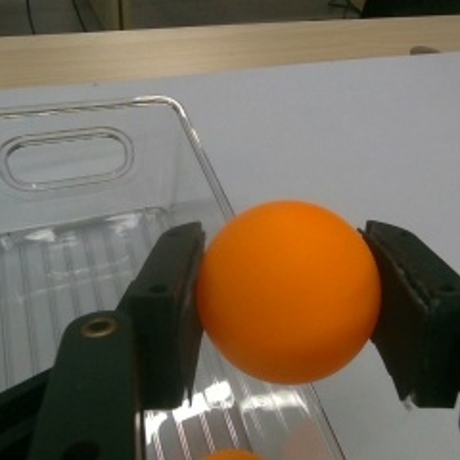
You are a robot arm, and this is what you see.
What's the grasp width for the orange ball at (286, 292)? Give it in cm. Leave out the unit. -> 3.3
